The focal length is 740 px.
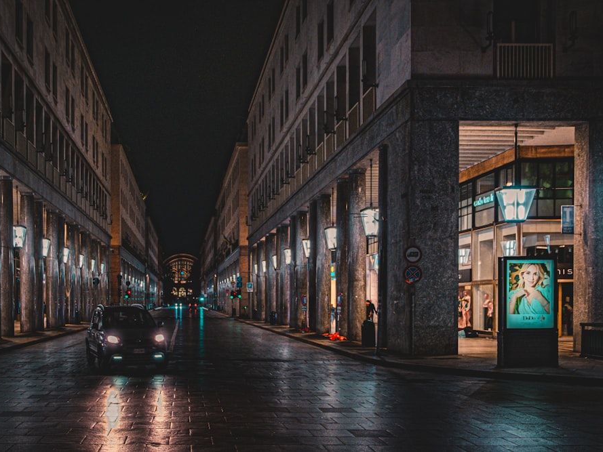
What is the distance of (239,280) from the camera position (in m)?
68.1

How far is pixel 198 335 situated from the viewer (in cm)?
3476

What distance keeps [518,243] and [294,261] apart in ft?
64.9

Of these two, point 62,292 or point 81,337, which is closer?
point 81,337

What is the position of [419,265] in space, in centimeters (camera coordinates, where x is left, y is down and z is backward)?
(-332, 111, -2077)

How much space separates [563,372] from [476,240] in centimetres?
1379

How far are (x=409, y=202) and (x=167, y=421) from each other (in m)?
12.4

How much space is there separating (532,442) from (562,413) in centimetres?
262

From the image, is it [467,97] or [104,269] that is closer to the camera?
[467,97]

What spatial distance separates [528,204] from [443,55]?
16.2 ft

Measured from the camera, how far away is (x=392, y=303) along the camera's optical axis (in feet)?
75.0

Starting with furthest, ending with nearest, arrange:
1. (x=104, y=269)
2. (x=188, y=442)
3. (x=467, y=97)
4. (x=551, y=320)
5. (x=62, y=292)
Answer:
(x=104, y=269) > (x=62, y=292) > (x=467, y=97) > (x=551, y=320) > (x=188, y=442)

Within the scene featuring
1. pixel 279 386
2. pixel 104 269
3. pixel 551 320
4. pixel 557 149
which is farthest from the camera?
pixel 104 269

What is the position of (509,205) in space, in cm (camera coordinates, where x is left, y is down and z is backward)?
(-568, -56, -2020)

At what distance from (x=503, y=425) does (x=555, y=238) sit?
18.4 metres

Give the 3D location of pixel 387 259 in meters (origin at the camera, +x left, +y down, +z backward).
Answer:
(-2.75, 1.08, -23.58)

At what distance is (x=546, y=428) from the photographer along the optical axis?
32.7 feet

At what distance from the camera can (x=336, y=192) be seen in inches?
1299

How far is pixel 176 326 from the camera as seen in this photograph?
45275 millimetres

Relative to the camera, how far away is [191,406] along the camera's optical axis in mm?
11744

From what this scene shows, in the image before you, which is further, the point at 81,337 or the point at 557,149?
the point at 81,337

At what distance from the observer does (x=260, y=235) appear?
59.8 meters

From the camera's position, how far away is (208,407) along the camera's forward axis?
38.2 feet
